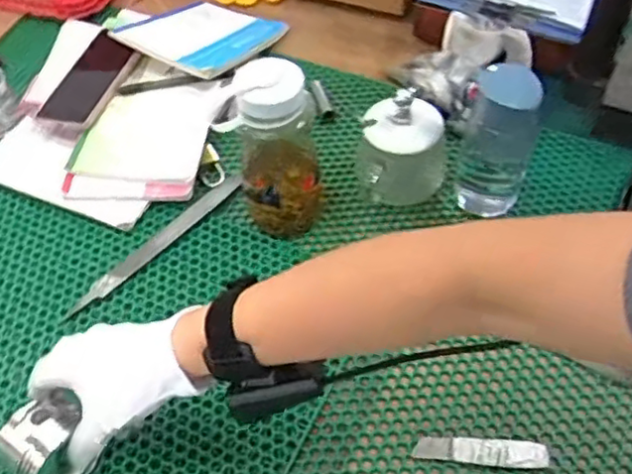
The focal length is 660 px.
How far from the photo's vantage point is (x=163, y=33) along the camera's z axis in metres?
0.83

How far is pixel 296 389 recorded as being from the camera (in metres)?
0.46

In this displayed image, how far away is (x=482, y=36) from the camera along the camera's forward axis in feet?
2.46

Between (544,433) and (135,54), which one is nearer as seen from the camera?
(544,433)

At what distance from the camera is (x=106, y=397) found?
45.7 cm

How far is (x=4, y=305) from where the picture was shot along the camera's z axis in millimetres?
641

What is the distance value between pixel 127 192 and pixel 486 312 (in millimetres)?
459

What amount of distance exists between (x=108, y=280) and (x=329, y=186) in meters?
0.25

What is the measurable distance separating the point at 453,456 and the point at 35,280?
0.43 meters

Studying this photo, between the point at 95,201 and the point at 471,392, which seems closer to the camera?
the point at 471,392

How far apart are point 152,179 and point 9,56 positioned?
330 millimetres

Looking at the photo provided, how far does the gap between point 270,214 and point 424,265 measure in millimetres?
303

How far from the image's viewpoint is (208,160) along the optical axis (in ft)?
2.42

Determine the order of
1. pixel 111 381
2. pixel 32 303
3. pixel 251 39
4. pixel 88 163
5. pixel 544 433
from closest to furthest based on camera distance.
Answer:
pixel 111 381, pixel 544 433, pixel 32 303, pixel 88 163, pixel 251 39

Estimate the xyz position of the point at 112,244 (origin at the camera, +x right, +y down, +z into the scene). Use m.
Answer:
(-0.209, 0.008, 0.679)

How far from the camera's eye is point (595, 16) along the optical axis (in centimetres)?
74.4

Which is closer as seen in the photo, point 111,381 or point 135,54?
point 111,381

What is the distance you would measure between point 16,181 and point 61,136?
77 mm

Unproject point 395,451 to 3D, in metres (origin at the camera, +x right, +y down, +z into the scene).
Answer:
(0.066, 0.178, 0.547)

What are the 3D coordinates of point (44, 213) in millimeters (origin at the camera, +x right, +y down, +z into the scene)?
(-290, -25, 706)

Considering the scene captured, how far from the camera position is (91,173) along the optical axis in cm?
71.2

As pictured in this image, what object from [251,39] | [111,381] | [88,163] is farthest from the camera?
[251,39]

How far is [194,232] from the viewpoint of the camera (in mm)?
685
